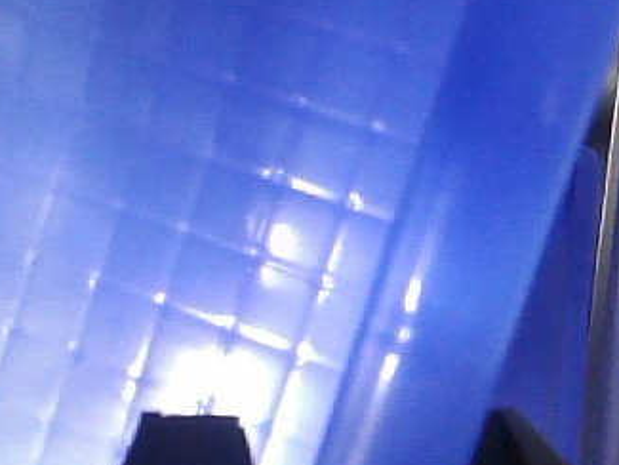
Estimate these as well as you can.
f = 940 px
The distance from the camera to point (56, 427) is 26.7 cm.
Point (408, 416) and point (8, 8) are 22.5 cm apart.
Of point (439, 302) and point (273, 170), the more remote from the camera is point (273, 170).
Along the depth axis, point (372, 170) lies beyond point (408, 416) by 18.3 cm.
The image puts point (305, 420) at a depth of 27.2 cm.
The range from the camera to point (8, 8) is 27.2 cm.
